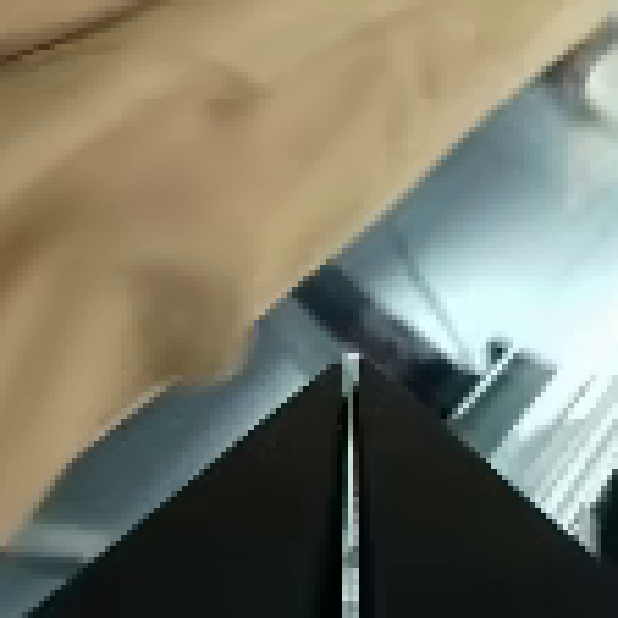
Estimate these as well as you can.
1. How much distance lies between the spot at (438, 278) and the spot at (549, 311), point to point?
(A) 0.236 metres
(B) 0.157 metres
B
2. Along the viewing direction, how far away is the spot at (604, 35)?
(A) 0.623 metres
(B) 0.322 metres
A
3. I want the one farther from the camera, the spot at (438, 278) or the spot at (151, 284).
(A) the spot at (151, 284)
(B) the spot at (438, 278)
B
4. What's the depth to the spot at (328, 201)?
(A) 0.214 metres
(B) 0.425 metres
B
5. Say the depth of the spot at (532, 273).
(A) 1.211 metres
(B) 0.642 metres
B
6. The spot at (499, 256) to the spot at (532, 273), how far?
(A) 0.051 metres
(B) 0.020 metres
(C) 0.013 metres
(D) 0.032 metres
A
